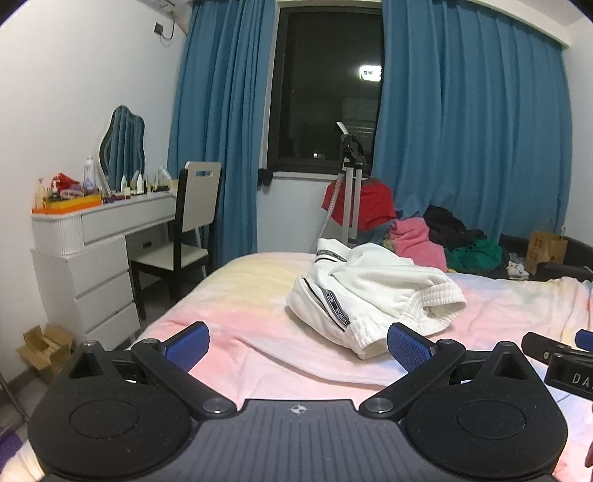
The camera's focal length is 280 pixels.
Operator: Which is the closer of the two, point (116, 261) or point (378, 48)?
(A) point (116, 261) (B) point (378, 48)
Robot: A
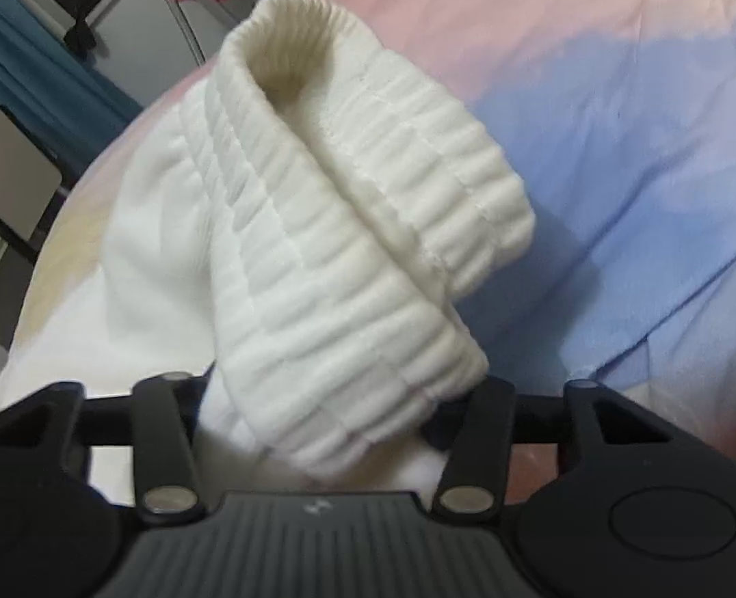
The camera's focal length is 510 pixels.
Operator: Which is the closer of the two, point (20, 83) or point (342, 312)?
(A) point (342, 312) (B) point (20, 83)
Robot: A
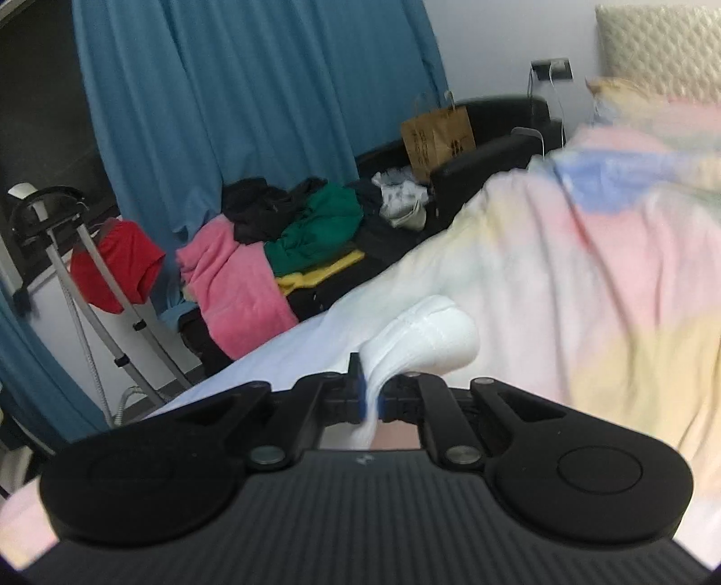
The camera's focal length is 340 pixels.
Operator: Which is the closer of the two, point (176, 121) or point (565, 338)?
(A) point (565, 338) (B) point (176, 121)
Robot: A
